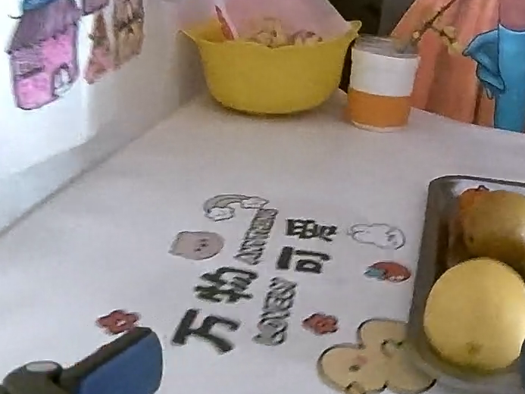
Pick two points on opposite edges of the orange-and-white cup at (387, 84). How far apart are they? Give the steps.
Physical size: about 7.3 cm
Opposite edges: (350, 81), (412, 87)
Size in the image = sqrt((412 - 350)^2 + (87 - 81)^2) = 62 px
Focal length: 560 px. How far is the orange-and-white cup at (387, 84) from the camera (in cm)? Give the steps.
Distance = focal length * physical size / size in the image = 560 * 7.3 / 62 = 65.9 cm
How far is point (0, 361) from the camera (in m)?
0.22
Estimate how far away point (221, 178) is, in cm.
47.6
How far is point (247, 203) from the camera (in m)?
0.43
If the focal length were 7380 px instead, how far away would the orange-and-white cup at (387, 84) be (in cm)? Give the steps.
Distance = focal length * physical size / size in the image = 7380 * 7.3 / 62 = 868.9 cm
